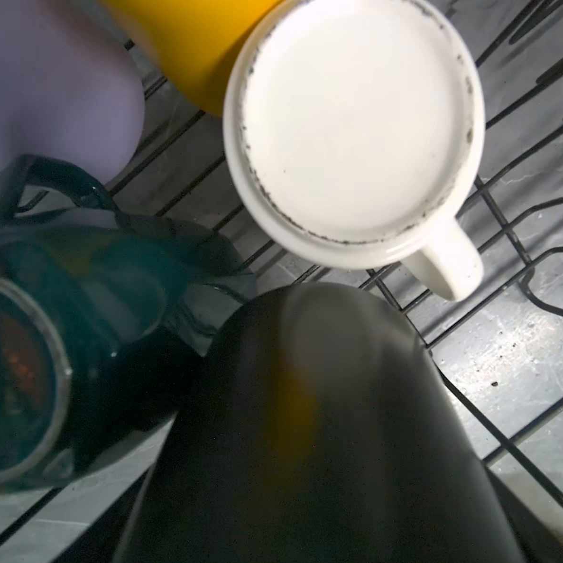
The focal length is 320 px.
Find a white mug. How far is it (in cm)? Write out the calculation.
Pixel: (353, 125)
Edge pixels: (225, 147), (482, 150)
Size in the image = √((482 − 225)² + (150 − 147)²) = 257 px
Actual size ≈ 8.0 cm
Distance = focal length × actual size / size in the image = 320 × 8.0 / 257 = 10.0 cm
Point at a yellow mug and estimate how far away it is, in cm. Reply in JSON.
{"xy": [192, 34], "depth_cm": 9.9}
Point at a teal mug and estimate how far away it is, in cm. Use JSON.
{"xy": [52, 318], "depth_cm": 6.9}
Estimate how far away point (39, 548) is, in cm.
22.1
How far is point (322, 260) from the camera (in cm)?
10.2
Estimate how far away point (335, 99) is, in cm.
9.4
